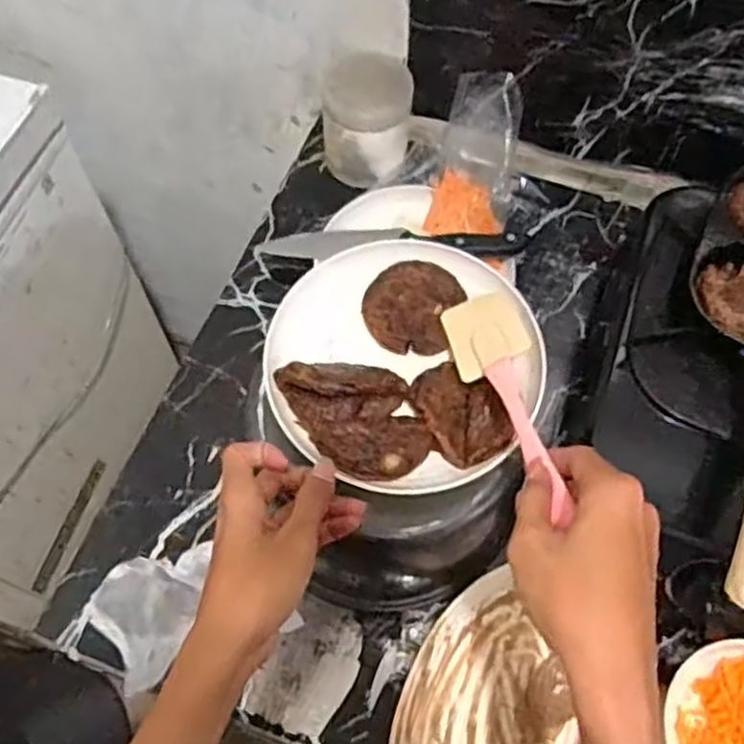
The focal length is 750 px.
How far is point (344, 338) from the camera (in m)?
0.508
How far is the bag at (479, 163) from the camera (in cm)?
74.7
